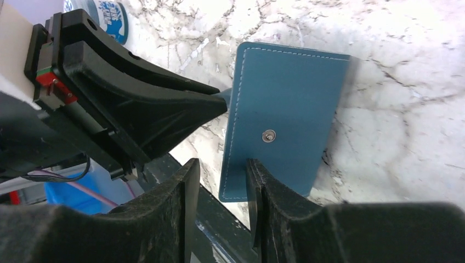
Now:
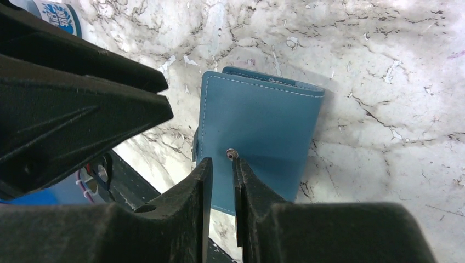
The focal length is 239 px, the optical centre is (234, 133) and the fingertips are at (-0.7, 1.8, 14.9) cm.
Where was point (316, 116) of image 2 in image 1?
[341, 83]
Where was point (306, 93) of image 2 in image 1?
[336, 57]
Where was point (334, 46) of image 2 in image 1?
[355, 13]
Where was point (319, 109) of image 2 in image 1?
[344, 75]
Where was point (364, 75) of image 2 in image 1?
[383, 38]
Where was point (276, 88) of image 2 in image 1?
[308, 54]
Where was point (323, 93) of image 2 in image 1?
[349, 58]
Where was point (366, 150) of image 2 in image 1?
[385, 112]
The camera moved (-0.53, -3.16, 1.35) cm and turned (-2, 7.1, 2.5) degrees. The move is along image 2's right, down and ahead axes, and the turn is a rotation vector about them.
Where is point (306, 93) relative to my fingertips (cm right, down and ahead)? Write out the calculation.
Same point in image 1: (336, 57)
Lens distortion: small
With the camera's turn undone = (336, 57) rotated by (2, -7.1, -2.5) degrees = (300, 48)
Shift in y = 48 - 93 = -45 px
Pixels from centre = 48 - 133 = -85 px
Depth = (focal length * move down - pixels from centre * move ahead) / shift = (239 * (-3.16) - (-85) * 1.35) / (-45) = (-755.24 - (-114.75)) / (-45) = -640.49 / (-45) = 14.2 cm
Right of the camera = (x - centre x) * depth / focal length = (306 - 234) * 14.2 / 239 = 4.3 cm
Down from the camera = (y - centre y) * depth / focal length = (93 - 133) * 14.2 / 239 = -2.4 cm
From the fingertips = (right, down, depth) - fingertips = (4.3, -2.4, 14.2) - (-0.7, 1.8, 14.9) = (5.0, -4.2, -0.7) cm
Would closing now pinch that exact spot? no
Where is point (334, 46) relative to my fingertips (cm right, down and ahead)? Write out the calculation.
Same point in image 1: (355, 13)
Lens distortion: small
With the camera's turn undone = (355, 13) rotated by (2, -7.1, -2.5) degrees = (316, 4)
Shift in y = 4 - 46 = -42 px
Pixels from centre = 4 - 133 = -129 px
Depth = (focal length * move down - pixels from centre * move ahead) / shift = (239 * (-3.16) - (-129) * 1.35) / (-42) = (-755.24 - (-174.15)) / (-42) = -581.09 / (-42) = 13.8 cm
Right of the camera = (x - centre x) * depth / focal length = (334 - 234) * 13.8 / 239 = 5.8 cm
Down from the camera = (y - centre y) * depth / focal length = (46 - 133) * 13.8 / 239 = -5.0 cm
From the fingertips = (right, down, depth) - fingertips = (5.8, -5.0, 13.8) - (-0.7, 1.8, 14.9) = (6.5, -6.8, -1.1) cm
Would closing now pinch that exact spot? no
